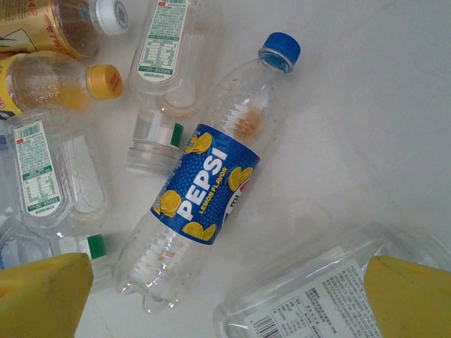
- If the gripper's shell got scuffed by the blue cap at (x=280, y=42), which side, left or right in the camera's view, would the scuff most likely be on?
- Right.
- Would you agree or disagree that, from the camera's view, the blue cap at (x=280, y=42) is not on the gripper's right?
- Disagree.
